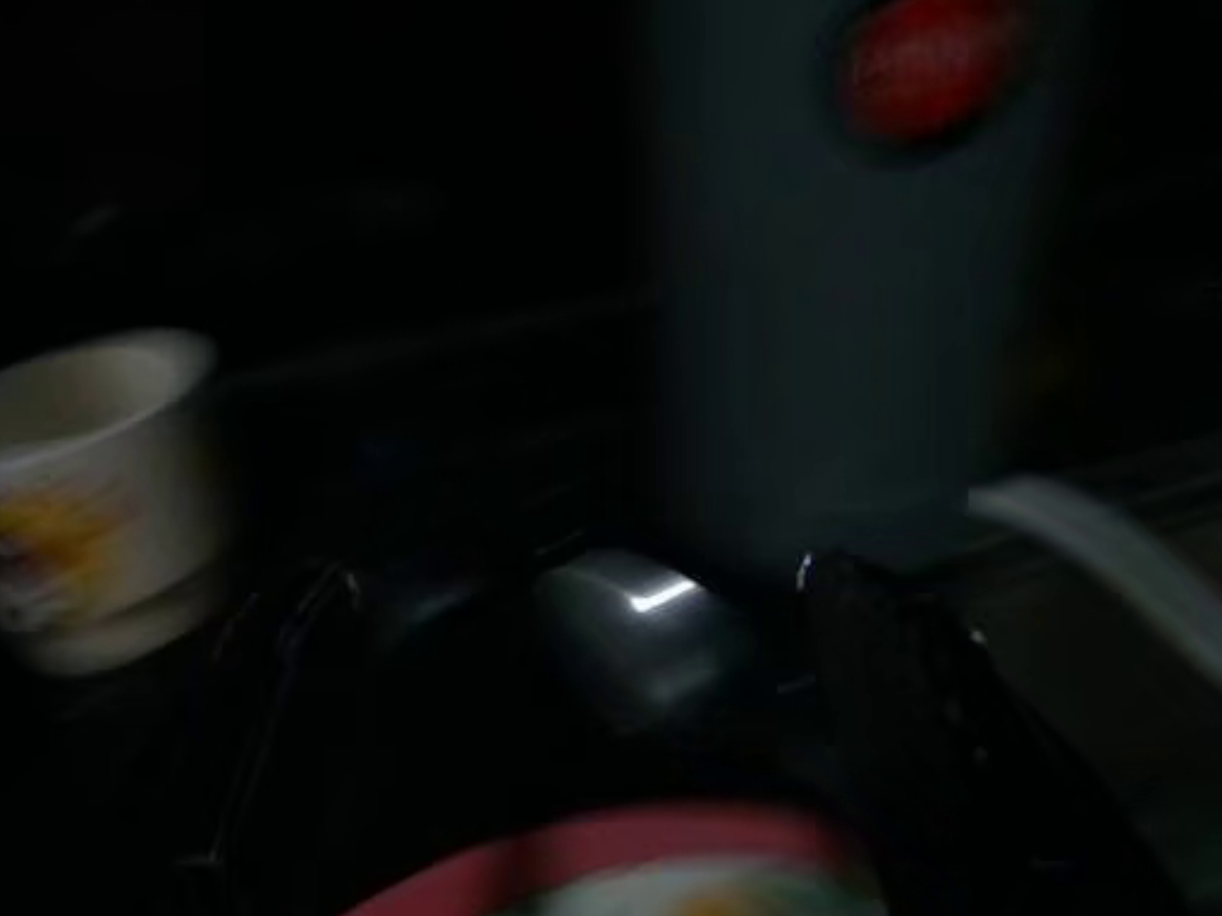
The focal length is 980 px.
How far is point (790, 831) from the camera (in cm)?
17.5
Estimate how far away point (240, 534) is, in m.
0.34
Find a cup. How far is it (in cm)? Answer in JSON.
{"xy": [65, 462], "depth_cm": 27.3}
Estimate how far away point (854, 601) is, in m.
0.10
